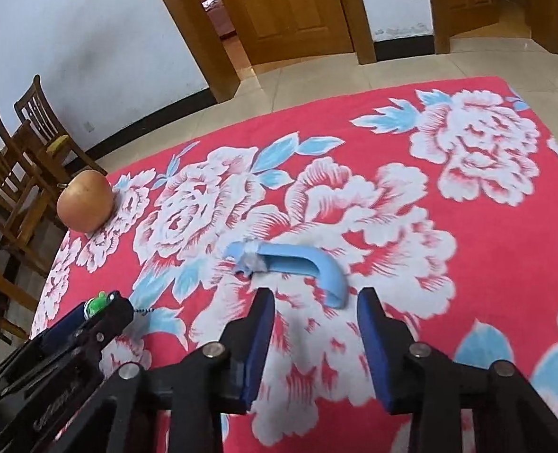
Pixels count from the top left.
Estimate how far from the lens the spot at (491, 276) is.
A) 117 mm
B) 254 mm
A
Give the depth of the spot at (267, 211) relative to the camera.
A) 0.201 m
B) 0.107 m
A
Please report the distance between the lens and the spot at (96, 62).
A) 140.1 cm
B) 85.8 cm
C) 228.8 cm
A
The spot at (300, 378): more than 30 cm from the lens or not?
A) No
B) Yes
A
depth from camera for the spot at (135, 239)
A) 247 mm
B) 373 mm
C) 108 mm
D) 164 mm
A
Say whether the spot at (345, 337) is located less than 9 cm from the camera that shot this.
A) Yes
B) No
B
